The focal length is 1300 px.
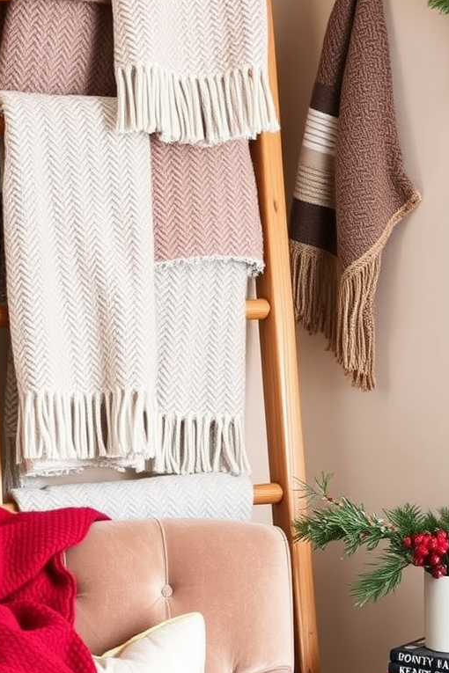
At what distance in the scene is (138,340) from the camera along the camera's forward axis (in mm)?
2012

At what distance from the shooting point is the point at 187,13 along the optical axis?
2.09 metres

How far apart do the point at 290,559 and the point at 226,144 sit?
70cm

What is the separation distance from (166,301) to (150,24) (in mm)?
443

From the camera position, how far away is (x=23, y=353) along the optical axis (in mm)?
1966

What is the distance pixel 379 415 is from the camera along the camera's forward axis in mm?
2248

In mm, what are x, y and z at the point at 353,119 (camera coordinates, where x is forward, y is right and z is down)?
(2144, 212, -358)

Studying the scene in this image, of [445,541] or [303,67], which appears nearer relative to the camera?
[445,541]

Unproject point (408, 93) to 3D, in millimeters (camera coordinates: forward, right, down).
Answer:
(2156, 304, -401)

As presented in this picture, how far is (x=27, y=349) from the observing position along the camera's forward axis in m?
1.96

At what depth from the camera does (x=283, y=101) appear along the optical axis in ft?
8.11

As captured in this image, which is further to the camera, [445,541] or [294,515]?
[294,515]

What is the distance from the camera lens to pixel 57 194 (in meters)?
2.00

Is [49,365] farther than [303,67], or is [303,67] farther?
[303,67]

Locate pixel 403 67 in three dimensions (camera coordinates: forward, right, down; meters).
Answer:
(2.16, 0.30, -0.45)

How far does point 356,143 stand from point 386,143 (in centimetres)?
5

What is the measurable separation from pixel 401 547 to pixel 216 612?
288mm

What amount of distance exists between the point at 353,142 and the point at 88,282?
50 cm

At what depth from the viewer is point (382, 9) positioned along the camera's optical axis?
2164 mm

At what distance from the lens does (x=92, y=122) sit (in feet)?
6.64

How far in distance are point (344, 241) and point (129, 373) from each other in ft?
1.43
